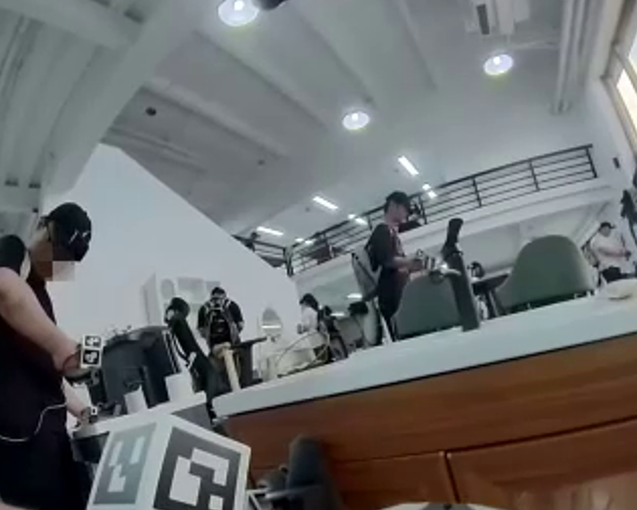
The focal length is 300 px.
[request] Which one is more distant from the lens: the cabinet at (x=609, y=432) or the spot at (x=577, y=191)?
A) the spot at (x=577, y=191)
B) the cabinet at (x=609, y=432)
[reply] A) the spot at (x=577, y=191)
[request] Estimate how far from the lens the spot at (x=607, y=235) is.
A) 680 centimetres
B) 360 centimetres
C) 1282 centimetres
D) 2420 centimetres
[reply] B) 360 centimetres
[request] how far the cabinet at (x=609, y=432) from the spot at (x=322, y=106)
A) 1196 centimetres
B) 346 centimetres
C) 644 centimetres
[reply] C) 644 centimetres
